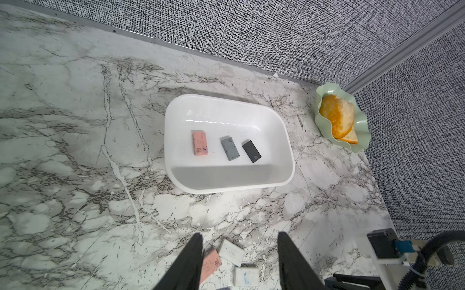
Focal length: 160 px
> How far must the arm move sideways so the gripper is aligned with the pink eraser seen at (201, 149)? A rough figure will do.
3in left
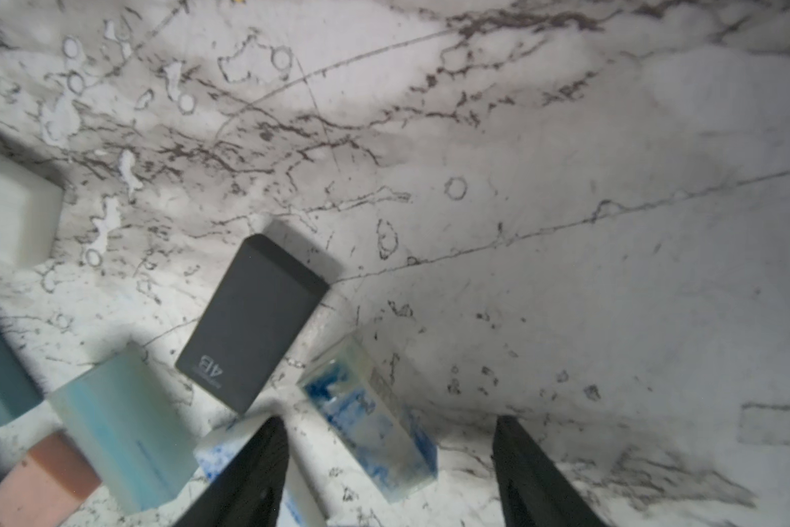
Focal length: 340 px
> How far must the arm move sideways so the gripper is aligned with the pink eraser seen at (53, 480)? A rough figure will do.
5in left
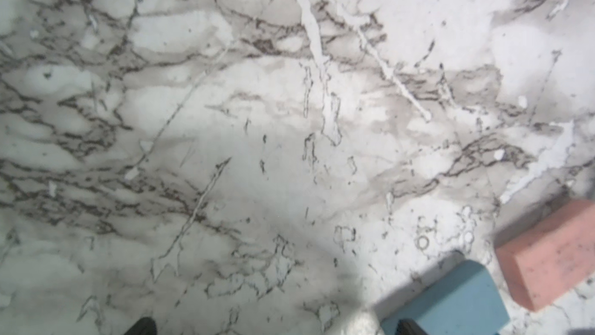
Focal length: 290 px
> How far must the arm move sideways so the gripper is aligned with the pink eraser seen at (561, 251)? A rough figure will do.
4in right
